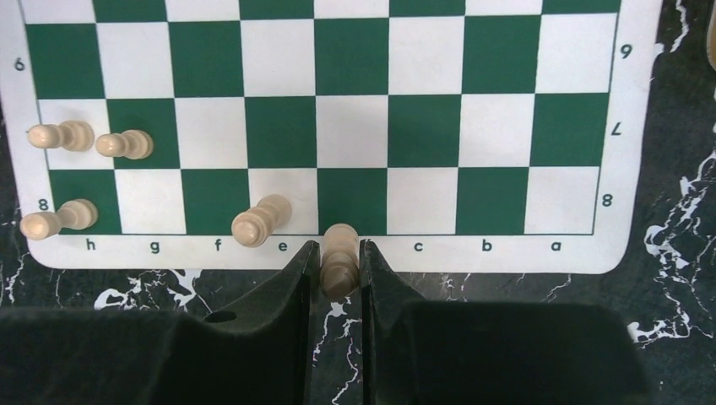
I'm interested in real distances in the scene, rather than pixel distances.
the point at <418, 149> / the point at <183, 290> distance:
15.5 centimetres
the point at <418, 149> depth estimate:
19.0 centimetres
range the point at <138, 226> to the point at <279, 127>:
9.8 centimetres
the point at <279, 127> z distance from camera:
19.0 centimetres
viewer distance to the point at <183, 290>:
21.1 centimetres
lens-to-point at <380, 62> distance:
18.3 centimetres
